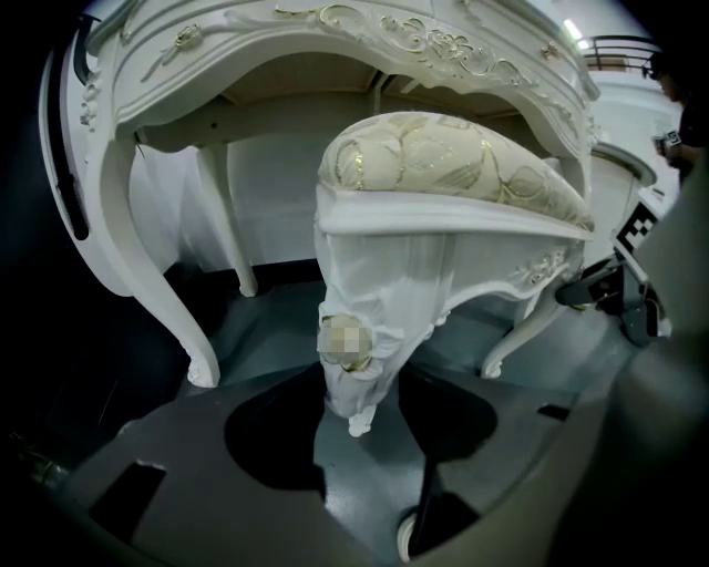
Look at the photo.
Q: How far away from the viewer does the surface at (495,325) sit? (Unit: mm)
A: 465 mm
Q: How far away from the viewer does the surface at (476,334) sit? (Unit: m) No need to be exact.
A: 0.44 m
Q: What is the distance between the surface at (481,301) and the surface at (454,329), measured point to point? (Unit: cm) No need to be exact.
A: 22 cm
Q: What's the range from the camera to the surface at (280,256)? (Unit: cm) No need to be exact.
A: 62 cm
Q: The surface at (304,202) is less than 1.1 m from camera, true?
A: yes
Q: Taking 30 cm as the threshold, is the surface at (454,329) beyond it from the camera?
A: yes
